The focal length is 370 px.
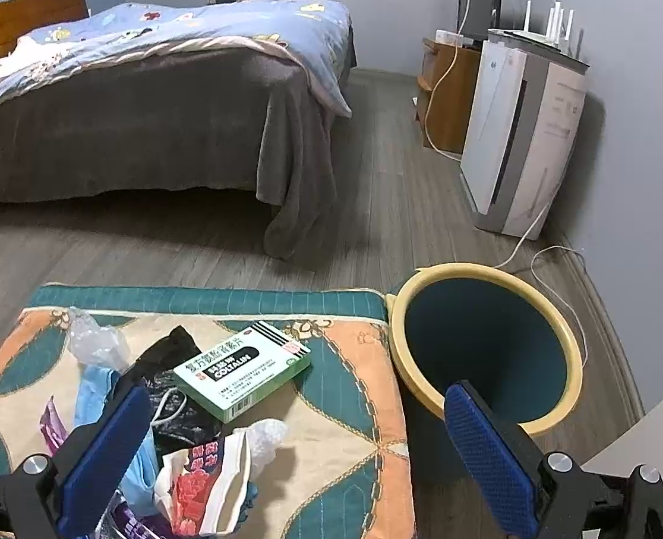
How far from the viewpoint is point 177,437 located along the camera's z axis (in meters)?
0.27

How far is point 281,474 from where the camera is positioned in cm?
29.1

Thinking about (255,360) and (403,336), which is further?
(403,336)

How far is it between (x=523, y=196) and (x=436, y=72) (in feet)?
2.54

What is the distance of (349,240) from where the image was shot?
38.51 inches

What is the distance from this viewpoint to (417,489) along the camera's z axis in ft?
1.61

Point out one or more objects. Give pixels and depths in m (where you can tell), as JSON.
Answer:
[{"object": "white appliance", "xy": [522, 136], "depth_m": 0.880}, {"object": "green medicine box", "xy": [243, 371], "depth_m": 0.323}, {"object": "clear plastic bag", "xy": [97, 342]}, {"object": "bed", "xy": [136, 101], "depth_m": 0.752}, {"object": "crushed red-and-white paper cup", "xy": [207, 484], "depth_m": 0.223}, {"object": "patterned cushion", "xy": [344, 523], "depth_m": 0.256}]

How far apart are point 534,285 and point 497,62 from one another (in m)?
0.66

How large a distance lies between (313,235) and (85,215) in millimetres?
762

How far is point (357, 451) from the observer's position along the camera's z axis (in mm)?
309

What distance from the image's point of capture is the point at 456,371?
0.58 m

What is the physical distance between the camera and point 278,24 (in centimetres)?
74.5

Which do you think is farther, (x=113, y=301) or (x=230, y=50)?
(x=230, y=50)

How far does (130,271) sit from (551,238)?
124.7cm

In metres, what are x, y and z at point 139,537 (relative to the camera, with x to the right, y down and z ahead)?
(-0.149, 0.215, 0.204)

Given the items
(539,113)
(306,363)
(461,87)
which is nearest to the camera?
(306,363)

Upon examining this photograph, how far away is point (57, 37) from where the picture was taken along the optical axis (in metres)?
1.38

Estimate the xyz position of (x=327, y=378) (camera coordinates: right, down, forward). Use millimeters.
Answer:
(-3, 115, 374)
